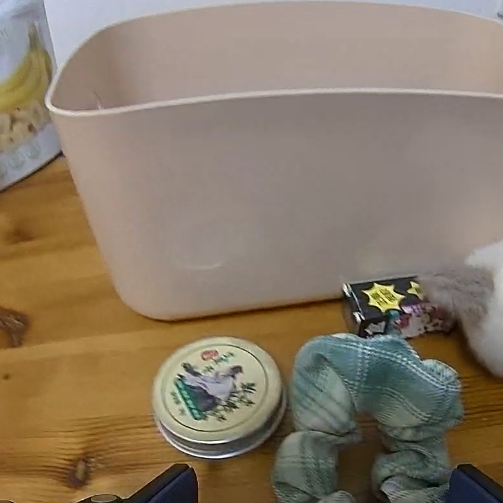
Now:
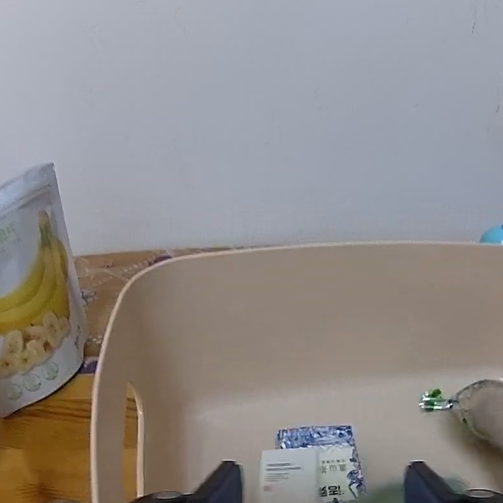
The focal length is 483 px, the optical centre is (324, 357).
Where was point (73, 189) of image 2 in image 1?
[57, 33]
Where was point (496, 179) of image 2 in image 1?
[450, 5]
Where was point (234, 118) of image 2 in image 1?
out of view
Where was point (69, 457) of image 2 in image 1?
[44, 206]
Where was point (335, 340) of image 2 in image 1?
[283, 86]
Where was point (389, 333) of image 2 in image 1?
[332, 82]
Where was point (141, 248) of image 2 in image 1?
hidden
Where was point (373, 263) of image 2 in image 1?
[310, 16]
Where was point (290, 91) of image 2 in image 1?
out of view
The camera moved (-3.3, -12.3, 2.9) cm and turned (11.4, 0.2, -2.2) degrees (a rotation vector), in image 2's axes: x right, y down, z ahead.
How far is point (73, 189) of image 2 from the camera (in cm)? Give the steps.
Same point in image 1: (57, 33)
Lens distortion: too large to triangulate
Depth by eye: about 43.6 cm
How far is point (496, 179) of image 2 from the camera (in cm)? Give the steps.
Same point in image 1: (450, 5)
Lens distortion: too large to triangulate
Depth by eye: about 52.2 cm
